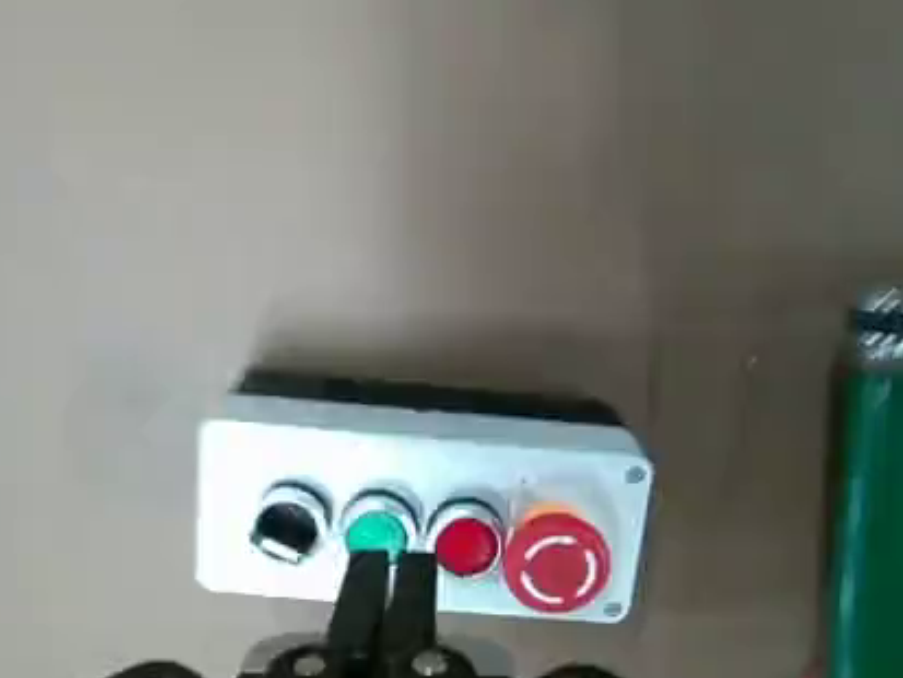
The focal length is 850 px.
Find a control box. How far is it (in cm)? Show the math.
Pixel: (521, 488)
Opposite edges: (198, 478), (645, 514)
Span in pixels = √((645 - 198)² + (514 - 478)²) = 448 px
True span ≈ 17.0 cm
Depth = focal length · true span / span in pixels = 850 · 17.0 / 448 = 32.3 cm
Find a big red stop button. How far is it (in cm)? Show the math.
Pixel: (556, 554)
Opposite edges: (506, 560), (608, 560)
Span in pixels = 608 - 506 = 102 px
True span ≈ 3.7 cm
Depth = focal length · true span / span in pixels = 850 · 3.7 / 102 = 30.8 cm
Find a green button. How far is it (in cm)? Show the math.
Pixel: (381, 532)
Opposite edges: (349, 528), (407, 537)
Span in pixels = √((407 - 349)² + (537 - 528)²) = 59 px
True span ≈ 2.2 cm
Depth = focal length · true span / span in pixels = 850 · 2.2 / 59 = 31.7 cm
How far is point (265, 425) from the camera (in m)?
0.316
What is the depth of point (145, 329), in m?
0.373
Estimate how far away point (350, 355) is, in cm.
37.7
